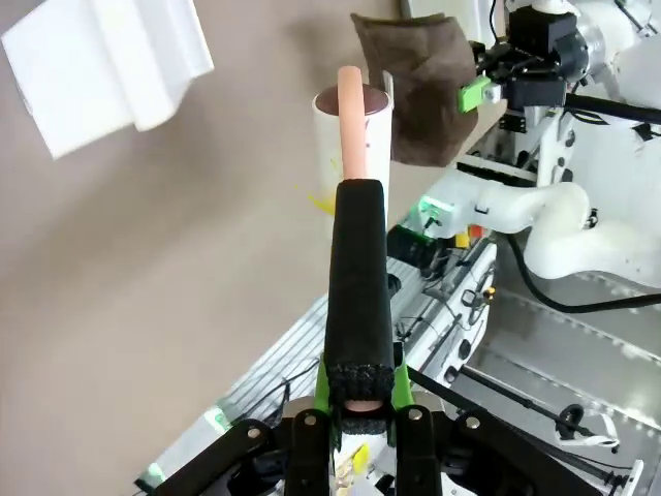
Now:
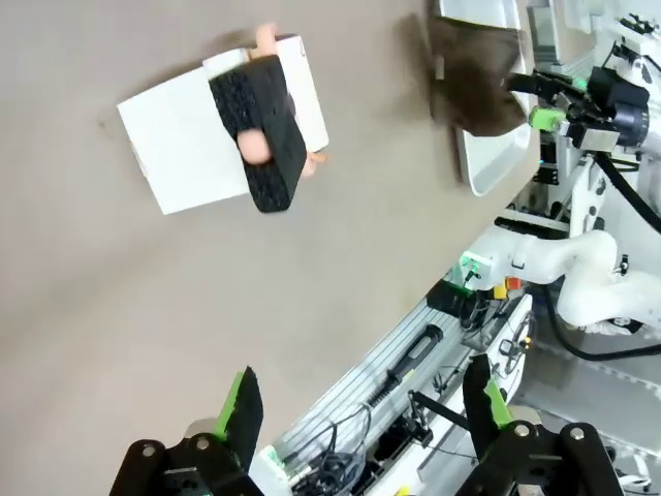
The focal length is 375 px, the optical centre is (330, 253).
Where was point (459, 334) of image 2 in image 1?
[419, 283]
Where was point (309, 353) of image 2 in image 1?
[241, 310]
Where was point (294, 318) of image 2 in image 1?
[220, 271]
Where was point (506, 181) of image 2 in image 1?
hidden
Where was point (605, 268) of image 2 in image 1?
[574, 220]
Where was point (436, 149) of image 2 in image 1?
hidden
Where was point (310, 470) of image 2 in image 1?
hidden
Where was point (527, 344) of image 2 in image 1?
[491, 295]
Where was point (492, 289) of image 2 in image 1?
[453, 237]
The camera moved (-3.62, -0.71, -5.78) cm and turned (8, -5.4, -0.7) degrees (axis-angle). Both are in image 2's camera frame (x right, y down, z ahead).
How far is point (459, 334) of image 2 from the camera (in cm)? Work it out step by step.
In image 1: (419, 283)
Lens distortion: too large to triangulate
Depth ≈ 101.9 cm
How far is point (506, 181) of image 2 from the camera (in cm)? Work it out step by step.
In image 1: hidden, so can't triangulate
Depth ≈ 73.1 cm
